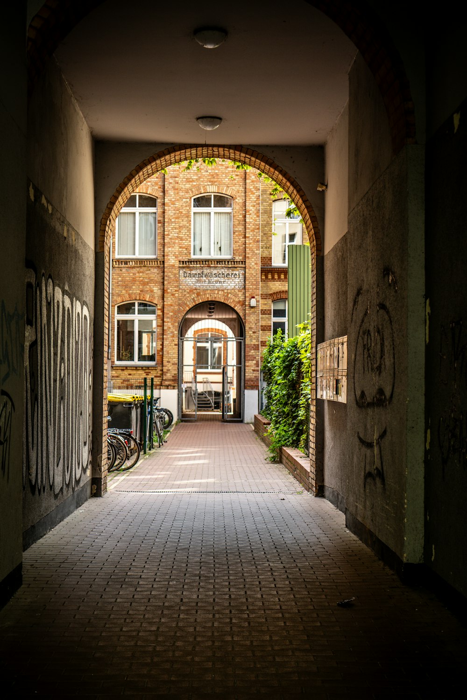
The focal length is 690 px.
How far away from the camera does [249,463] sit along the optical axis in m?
13.3

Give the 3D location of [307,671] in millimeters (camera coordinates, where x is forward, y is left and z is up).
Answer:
(3656, -391, -1708)

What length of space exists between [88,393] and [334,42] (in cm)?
526

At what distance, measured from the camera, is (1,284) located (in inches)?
179

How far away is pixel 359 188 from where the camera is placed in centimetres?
687

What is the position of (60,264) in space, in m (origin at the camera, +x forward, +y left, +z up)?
(7.48, 1.88, 0.93)

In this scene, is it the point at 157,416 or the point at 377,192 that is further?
the point at 157,416

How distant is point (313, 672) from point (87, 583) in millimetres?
2204

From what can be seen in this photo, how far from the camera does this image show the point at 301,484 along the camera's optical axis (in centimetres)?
1043

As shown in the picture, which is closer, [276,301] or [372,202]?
[372,202]

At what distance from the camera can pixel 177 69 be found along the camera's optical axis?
24.6ft

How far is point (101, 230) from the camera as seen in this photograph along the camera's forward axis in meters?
9.64

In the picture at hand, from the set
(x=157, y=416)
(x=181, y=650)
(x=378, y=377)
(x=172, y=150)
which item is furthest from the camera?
(x=157, y=416)

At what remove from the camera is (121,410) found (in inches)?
539

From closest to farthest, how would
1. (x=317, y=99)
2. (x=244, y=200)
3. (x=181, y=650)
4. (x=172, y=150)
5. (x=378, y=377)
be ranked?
(x=181, y=650)
(x=378, y=377)
(x=317, y=99)
(x=172, y=150)
(x=244, y=200)

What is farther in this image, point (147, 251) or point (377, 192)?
point (147, 251)

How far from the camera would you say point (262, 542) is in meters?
6.58

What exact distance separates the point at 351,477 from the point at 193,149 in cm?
566

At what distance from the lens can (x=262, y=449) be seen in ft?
52.4

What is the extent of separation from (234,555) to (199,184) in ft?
66.6

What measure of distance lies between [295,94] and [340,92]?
0.53m

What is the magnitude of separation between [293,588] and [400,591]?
0.78 meters

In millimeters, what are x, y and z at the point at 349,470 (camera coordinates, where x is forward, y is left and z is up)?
(7066, -1186, -1234)
